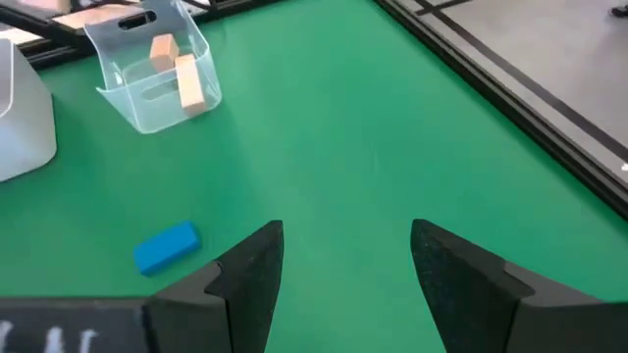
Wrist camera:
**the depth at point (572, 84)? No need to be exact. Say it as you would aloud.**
One hundred fifty-five centimetres.

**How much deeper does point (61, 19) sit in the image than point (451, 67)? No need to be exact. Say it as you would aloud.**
Sixteen centimetres.

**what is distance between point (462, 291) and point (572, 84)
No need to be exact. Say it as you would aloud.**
One hundred ninety-nine centimetres.

